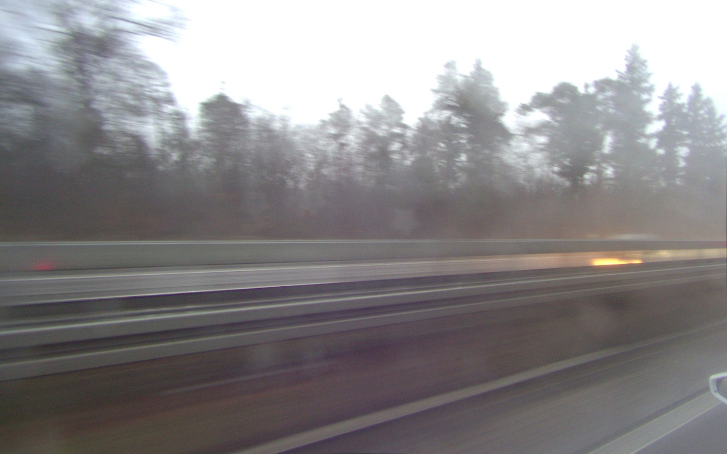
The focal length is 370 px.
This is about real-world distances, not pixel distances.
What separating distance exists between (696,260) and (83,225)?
11.7 m

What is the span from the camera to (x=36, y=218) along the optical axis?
2533mm

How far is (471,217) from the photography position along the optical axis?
38665mm

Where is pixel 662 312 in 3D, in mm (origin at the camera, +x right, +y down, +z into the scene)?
(4398, 1180, 5543)

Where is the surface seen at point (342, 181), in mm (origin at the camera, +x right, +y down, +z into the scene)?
(-2289, -4423, 35401)

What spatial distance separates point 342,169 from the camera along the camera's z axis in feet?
116

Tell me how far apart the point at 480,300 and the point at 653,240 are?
5066 millimetres

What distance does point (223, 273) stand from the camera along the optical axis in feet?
10.6

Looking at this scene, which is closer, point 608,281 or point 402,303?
point 402,303

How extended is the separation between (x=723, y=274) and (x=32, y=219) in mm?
13698

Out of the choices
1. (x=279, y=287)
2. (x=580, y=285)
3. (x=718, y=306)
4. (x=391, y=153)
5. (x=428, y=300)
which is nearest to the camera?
(x=279, y=287)

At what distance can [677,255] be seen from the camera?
8.41 m

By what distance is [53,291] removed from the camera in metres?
2.59

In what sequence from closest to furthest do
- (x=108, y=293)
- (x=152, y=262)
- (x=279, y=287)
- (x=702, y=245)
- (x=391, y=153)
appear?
1. (x=152, y=262)
2. (x=108, y=293)
3. (x=279, y=287)
4. (x=702, y=245)
5. (x=391, y=153)

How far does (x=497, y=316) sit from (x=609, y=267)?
136 inches

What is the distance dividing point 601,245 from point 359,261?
15.3 ft

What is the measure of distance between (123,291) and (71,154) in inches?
1205

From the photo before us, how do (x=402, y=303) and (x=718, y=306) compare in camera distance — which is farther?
(x=718, y=306)

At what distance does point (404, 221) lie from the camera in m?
33.6

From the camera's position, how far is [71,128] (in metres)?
26.1

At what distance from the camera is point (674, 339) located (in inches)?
199

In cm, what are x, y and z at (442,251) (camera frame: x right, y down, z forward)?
(90, 25, 442)
